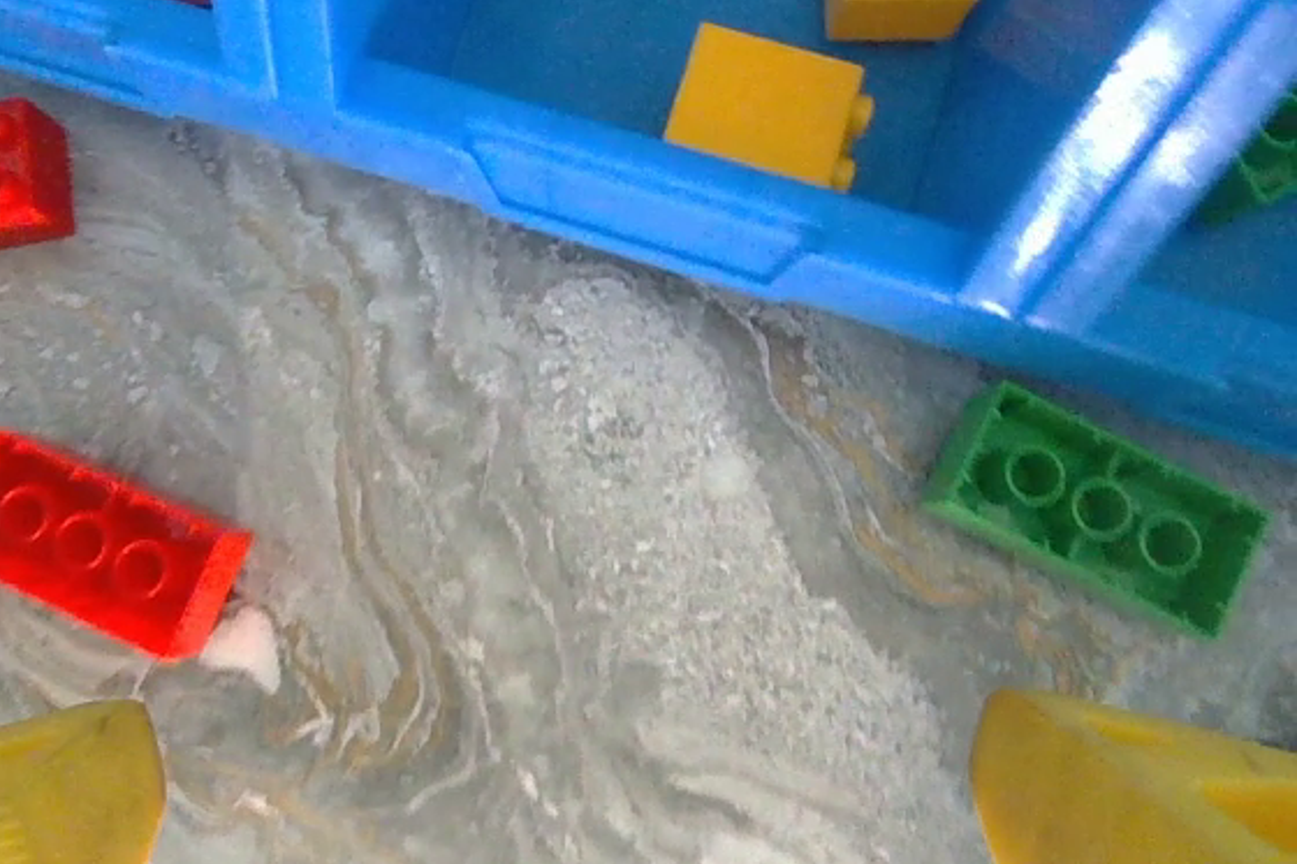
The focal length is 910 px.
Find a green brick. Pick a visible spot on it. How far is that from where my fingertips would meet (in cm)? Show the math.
Where the fingertips would meet: at (569, 741), depth ≈ 9.3 cm
Green brick: at (1094, 506), depth ≈ 20.5 cm
Forward = object depth - fingertip depth = 20.5 - 9.3 = 11.2 cm
Right of the fingertips ≈ 12.1 cm
Down from the fingertips ≈ -1.1 cm
Total distance = √(forward² + right² + down²) = √(11.2² + 12.1² + (-1.1)²) = 16.5 cm
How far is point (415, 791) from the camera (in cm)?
21.8
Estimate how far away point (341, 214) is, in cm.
24.0
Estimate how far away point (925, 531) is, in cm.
22.1
